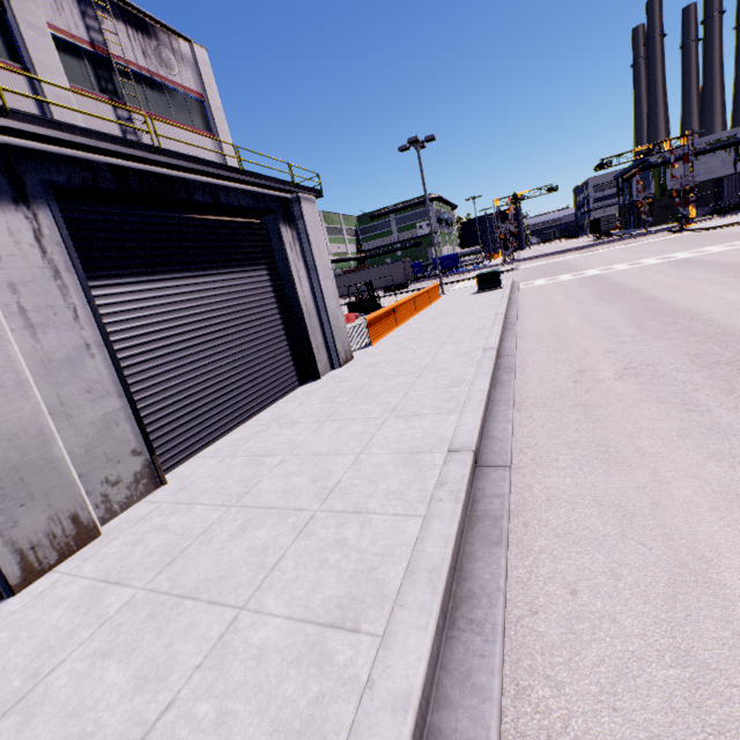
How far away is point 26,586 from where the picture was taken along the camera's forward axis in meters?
3.95

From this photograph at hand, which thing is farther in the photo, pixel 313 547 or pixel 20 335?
pixel 20 335

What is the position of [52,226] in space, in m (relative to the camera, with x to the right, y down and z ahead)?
(-4.06, -1.84, 4.73)

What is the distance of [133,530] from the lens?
4613 mm

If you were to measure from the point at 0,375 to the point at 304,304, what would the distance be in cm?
656

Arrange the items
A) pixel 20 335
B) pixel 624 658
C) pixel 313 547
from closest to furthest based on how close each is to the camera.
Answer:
pixel 624 658
pixel 313 547
pixel 20 335

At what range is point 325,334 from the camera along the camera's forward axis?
35.1ft

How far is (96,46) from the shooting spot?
1367 cm

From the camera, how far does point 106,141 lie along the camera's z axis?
1041cm

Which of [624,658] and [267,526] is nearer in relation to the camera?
[624,658]

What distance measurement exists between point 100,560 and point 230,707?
2844 millimetres

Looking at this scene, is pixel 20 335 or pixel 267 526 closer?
pixel 267 526

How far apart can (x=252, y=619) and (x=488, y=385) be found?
515 centimetres

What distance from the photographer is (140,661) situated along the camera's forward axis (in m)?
2.75

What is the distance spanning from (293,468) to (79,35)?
18018 millimetres

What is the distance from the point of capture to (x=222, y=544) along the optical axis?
3.92 metres

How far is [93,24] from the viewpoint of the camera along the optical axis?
13648 mm

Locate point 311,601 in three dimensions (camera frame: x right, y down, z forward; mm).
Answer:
(-463, 1837, 2932)

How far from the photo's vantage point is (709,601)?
251cm

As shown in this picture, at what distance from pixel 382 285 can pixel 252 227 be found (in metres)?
38.5

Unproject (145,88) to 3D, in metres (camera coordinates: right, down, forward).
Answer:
(-9.39, -11.76, 15.45)

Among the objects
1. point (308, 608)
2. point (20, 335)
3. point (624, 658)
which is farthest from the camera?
point (20, 335)

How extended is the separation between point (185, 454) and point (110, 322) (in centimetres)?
247
